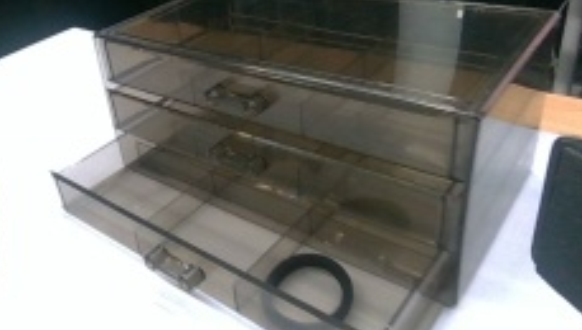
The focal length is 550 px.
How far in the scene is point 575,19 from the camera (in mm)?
1554

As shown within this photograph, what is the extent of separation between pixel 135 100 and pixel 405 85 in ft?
0.55

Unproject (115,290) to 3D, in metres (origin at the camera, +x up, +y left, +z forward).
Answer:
(-0.067, 0.093, 0.288)

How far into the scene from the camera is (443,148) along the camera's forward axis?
23.5 cm

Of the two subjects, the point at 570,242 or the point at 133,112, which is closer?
the point at 570,242

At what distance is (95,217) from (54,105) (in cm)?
20.8

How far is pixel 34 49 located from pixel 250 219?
43.2cm

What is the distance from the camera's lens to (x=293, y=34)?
1.267ft

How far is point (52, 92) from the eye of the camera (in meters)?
0.51

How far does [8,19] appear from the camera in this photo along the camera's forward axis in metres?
1.09

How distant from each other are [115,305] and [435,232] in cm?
15.9

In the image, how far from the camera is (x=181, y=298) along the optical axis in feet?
0.93

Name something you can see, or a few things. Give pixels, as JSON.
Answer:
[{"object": "black ring", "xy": [311, 293]}, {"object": "smoky clear plastic drawer box", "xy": [336, 102]}]

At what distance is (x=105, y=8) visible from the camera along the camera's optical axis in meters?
1.35

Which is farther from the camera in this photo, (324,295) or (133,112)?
(133,112)

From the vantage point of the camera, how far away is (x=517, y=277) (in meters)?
0.29

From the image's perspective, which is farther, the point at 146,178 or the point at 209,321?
the point at 146,178

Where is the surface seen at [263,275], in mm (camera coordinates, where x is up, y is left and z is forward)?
(-55, 15, 285)
